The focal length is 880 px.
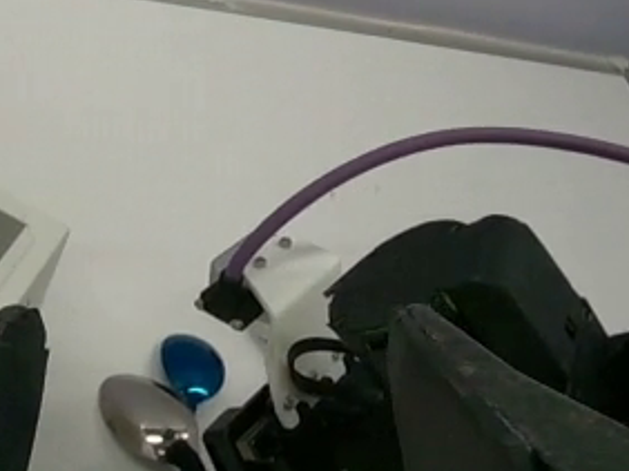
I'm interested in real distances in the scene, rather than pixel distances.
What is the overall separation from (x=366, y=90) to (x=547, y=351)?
20.05 inches

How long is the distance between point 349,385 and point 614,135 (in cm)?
68.6

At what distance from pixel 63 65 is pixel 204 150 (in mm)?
118

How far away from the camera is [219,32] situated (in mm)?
714

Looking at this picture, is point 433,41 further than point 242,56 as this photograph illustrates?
Yes

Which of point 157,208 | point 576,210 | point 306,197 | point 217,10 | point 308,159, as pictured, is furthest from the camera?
point 576,210

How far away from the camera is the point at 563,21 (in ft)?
3.096

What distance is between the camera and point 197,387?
1.625 ft

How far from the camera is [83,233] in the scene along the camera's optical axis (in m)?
0.533

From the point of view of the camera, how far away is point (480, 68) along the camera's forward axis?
0.867 metres

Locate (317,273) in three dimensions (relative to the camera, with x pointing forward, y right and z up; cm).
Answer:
(35.1, 0.1, -1.5)

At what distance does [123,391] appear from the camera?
18.50 inches

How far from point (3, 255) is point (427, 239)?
0.569 ft

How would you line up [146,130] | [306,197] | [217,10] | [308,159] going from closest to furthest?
[306,197] < [146,130] < [308,159] < [217,10]

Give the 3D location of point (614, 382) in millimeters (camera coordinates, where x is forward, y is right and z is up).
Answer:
(303, 101, -50)

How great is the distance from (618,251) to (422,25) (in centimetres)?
28.6

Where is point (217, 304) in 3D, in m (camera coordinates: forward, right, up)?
(0.367, -0.041, -0.029)

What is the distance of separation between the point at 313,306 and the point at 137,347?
198 mm

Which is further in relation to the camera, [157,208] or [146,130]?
[146,130]

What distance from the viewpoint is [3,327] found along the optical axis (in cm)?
12.7

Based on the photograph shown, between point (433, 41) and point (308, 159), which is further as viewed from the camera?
point (433, 41)

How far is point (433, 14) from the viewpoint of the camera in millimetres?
877

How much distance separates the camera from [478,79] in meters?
0.850
